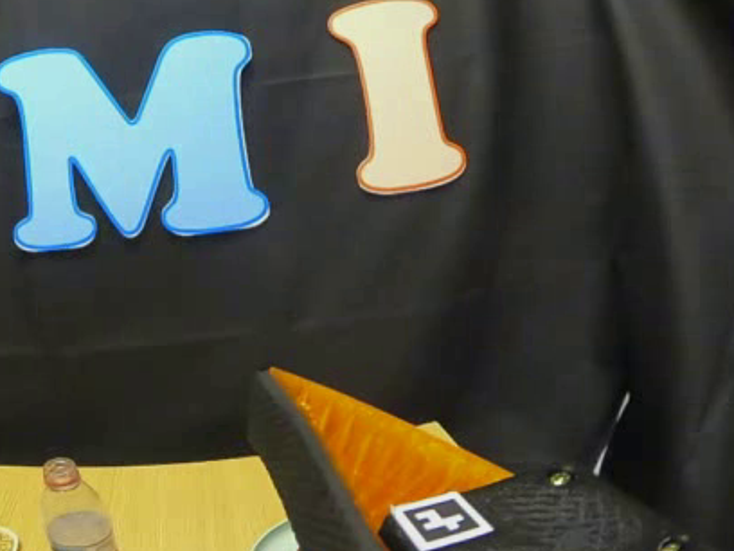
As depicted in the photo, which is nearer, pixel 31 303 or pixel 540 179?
pixel 31 303

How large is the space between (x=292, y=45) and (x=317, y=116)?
0.400 feet

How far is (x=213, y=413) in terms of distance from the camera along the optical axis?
862 millimetres

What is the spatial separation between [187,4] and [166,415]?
69.6 centimetres

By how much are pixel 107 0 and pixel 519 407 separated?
0.968m

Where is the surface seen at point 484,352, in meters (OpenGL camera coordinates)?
(0.204, -0.147, -0.956)

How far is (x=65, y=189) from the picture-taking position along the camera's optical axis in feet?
2.318

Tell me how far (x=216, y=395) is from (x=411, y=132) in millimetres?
524

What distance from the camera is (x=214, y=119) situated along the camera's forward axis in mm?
762

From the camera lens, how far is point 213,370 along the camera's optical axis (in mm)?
844

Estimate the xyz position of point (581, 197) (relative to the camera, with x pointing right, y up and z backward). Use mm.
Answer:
(363, 113, -911)

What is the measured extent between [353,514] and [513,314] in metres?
0.876

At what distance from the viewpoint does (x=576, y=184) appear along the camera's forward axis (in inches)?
35.76

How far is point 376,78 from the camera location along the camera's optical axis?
0.829 meters

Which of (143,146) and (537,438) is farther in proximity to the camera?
(537,438)

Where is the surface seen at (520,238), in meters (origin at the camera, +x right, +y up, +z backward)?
(0.253, 0.051, -0.927)

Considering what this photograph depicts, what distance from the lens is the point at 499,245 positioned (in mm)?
942

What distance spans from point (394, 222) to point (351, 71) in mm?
258

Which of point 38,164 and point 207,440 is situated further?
point 207,440

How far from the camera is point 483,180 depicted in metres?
0.912

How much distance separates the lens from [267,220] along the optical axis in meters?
0.818
